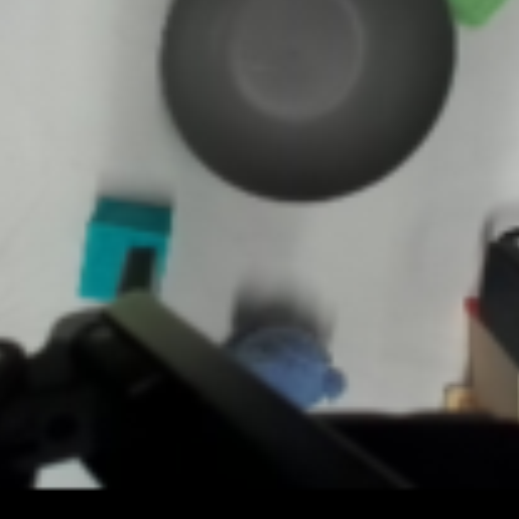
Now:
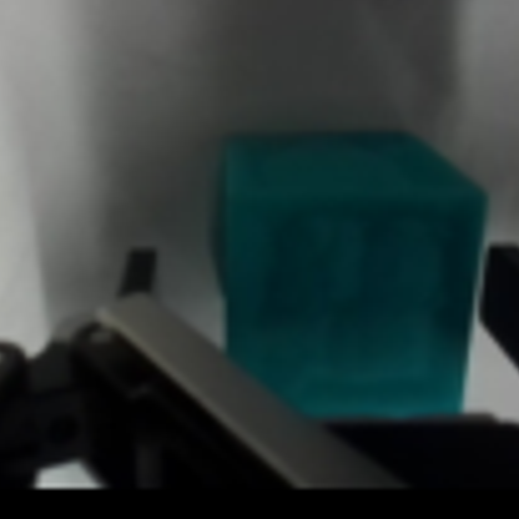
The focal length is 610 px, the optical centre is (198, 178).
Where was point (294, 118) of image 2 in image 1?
[126, 193]
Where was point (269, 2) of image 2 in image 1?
[122, 151]
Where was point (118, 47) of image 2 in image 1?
[64, 156]
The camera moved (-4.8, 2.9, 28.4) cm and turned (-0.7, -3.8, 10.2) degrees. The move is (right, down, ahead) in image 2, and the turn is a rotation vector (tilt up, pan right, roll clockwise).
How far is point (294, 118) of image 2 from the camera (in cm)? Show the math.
Same point in image 1: (126, 193)
Lens distortion: small
With the camera's turn undone = (126, 193) rotated by (0.7, 3.8, -10.2) degrees = (170, 194)
Disparity in x = 170 - 294 = -124 px
Pixels from centre = 170 - 198 = -28 px
Depth = (focal length · move right - pixels from centre · move ahead) / disparity = (610 · (-4.8) - (-28) · 28.4) / (-124) = (-2928 - (-795.2)) / (-124) = -2132.8 / (-124) = 17.2 cm
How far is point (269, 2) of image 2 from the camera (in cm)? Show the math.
Same point in image 1: (122, 151)
Lens distortion: small
With the camera's turn undone = (122, 151) rotated by (0.7, 3.8, -10.2) degrees = (158, 154)
Disparity in y = 154 - 2 = 152 px
Pixels from centre = 154 - 178 = -24 px
Depth = (focal length · move down - pixels from centre · move ahead) / disparity = (610 · 2.9 - (-24) · 28.4) / 152 = (1769 - (-681.6)) / 152 = 2450.6 / 152 = 16.1 cm
